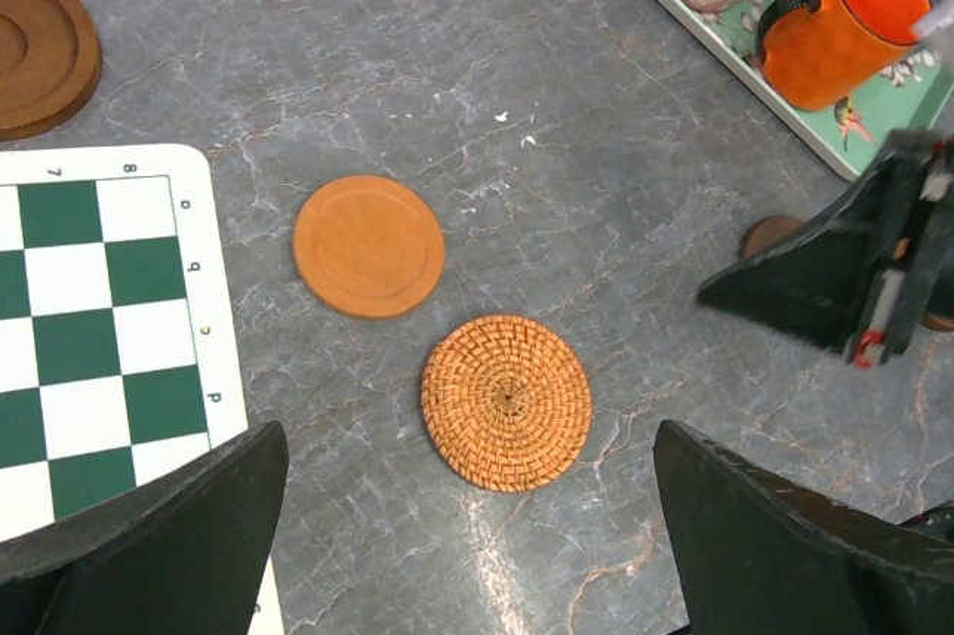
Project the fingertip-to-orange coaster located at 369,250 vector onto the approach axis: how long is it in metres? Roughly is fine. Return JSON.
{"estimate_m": 0.21}

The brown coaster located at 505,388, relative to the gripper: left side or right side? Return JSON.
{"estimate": "right"}

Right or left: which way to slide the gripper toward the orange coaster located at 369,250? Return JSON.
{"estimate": "left"}

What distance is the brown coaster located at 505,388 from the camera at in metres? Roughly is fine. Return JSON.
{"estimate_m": 0.39}

